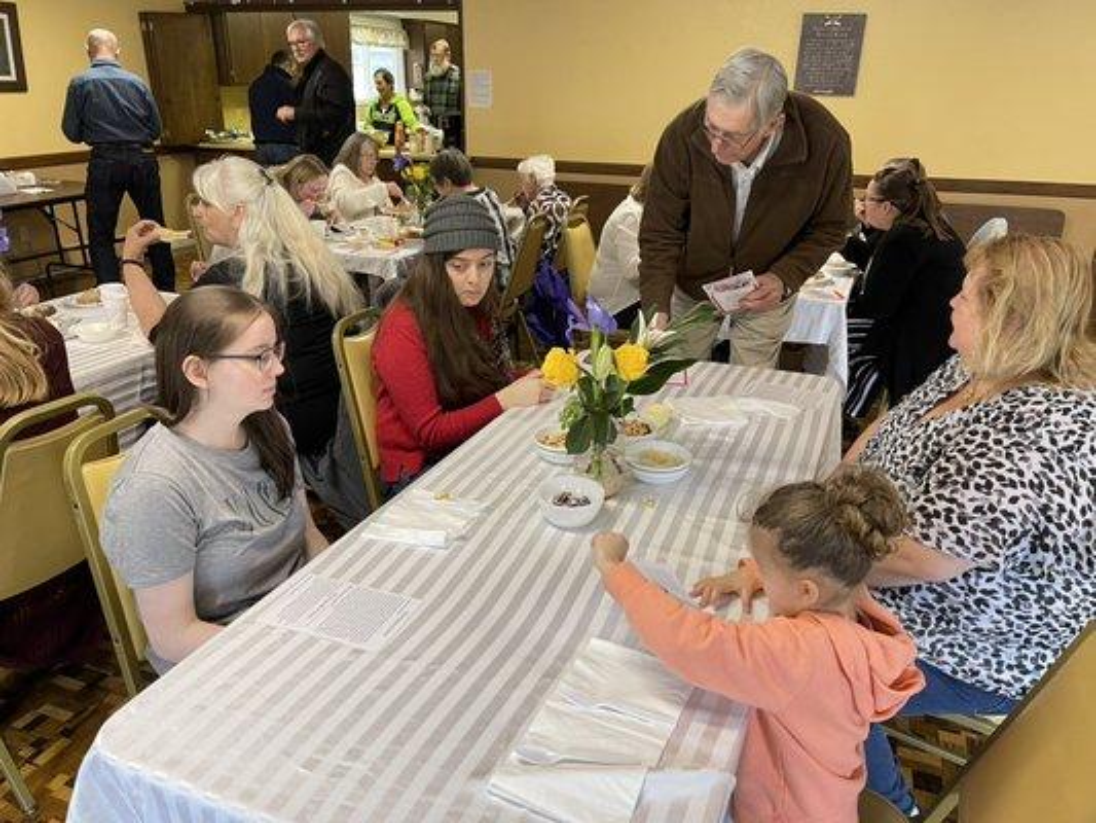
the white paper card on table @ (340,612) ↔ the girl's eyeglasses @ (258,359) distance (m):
0.5
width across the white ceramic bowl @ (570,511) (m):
0.1
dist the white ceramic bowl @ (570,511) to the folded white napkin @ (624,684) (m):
0.4
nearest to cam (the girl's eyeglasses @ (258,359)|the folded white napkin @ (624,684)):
folded white napkin
